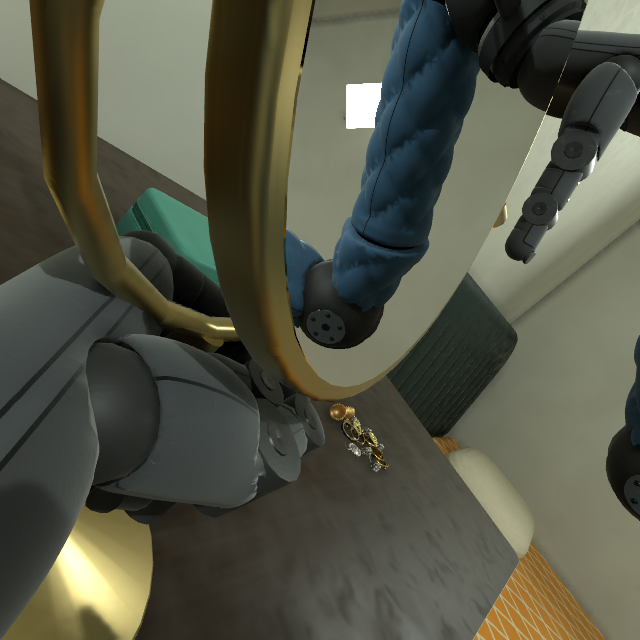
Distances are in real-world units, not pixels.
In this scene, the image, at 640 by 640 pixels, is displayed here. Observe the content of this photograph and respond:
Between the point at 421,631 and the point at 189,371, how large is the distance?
0.347 meters

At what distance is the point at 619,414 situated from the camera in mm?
2071

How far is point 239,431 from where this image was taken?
100 mm

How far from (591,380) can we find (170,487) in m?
2.396

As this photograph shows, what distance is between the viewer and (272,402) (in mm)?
136

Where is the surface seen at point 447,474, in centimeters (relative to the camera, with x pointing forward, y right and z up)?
(66.4, 17.3, -20.9)

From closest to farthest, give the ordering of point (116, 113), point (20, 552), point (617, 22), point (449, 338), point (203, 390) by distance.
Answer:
point (20, 552)
point (203, 390)
point (116, 113)
point (617, 22)
point (449, 338)

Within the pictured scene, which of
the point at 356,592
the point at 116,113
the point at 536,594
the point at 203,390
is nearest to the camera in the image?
the point at 203,390

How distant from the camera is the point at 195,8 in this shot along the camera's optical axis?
1.856 feet

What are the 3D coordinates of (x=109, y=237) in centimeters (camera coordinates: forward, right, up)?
(8.0, -3.4, 1.3)

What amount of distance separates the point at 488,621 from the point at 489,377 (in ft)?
3.795

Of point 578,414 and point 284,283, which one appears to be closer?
point 284,283

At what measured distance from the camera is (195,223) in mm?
433

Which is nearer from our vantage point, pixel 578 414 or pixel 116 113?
pixel 116 113

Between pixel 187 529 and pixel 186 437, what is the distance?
0.189 metres

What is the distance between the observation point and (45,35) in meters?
0.052

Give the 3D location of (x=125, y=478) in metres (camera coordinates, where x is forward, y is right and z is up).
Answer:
(0.087, -0.035, -0.028)

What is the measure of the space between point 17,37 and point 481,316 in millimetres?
1397

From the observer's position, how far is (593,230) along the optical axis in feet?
6.404

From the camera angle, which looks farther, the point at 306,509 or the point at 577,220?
the point at 577,220

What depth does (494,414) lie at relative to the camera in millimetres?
2310

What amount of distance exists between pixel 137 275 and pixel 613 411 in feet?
7.868

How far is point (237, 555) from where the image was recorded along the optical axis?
26.5 cm
